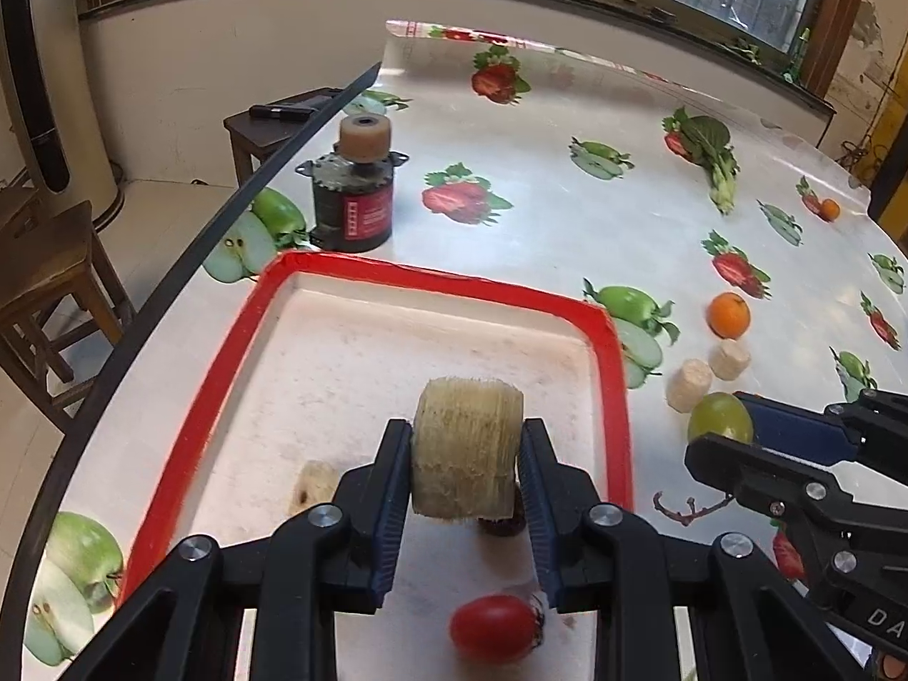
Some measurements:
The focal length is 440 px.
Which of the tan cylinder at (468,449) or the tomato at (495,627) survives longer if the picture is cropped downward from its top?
the tomato
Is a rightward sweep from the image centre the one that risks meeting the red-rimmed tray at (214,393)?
no
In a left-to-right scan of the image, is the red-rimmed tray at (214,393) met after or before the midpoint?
before
